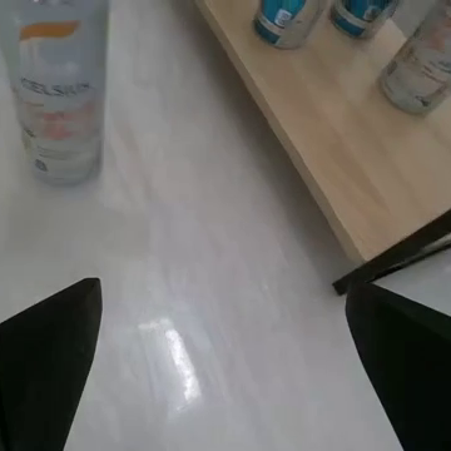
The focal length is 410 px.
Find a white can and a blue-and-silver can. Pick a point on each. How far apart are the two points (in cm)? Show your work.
White can: pixel (51, 30), depth ≈ 19.5 cm
Blue-and-silver can: pixel (274, 23), depth ≈ 34.4 cm
Offset in the image plane ≈ 15.8 cm
Depth offset = 34.4 − 19.5 = 14.9 cm
Distance = √(offset in the image plane² + depth offset²) = √(15.8² + 14.9²) = 21.7 cm
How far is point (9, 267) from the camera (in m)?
0.27
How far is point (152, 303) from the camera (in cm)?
28.4
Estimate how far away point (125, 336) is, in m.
0.27
